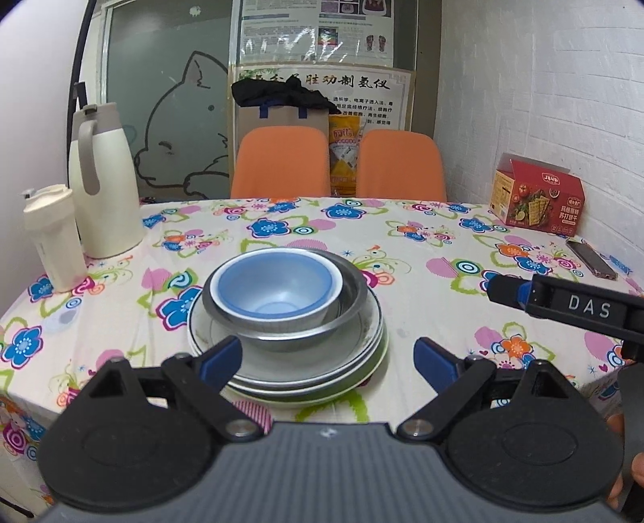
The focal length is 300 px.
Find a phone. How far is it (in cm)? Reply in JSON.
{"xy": [584, 251], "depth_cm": 50.5}
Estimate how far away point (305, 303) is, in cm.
29.4
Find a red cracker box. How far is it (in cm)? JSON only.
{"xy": [535, 195], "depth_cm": 57.7}
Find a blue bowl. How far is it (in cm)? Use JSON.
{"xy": [269, 287], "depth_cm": 30.6}
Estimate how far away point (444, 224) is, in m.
0.60
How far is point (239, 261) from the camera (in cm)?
29.1
